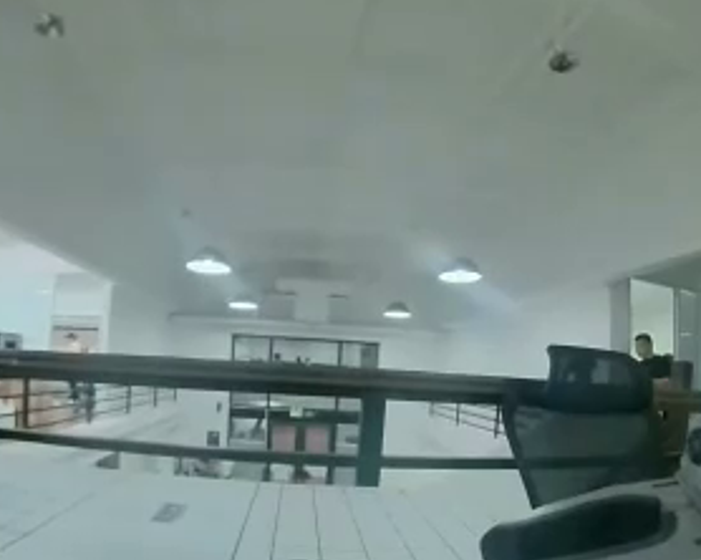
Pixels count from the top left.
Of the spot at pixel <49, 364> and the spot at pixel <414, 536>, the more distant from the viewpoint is the spot at pixel <49, 364>.
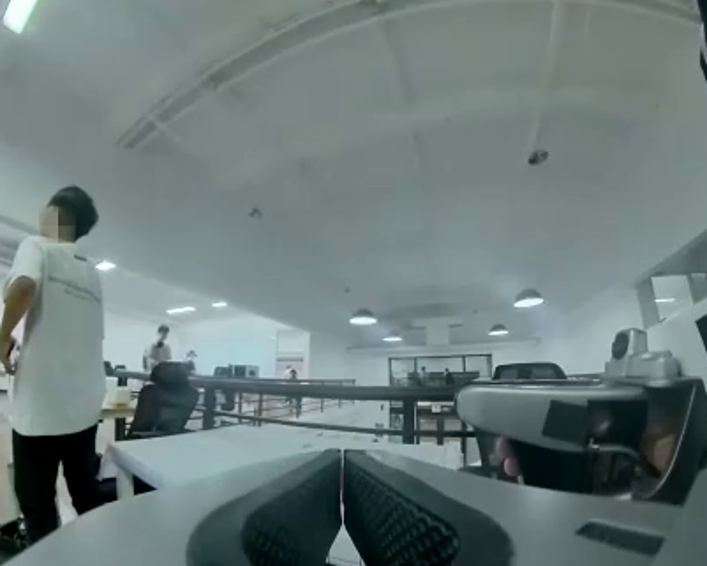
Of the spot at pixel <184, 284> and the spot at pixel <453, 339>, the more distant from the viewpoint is the spot at pixel <453, 339>.
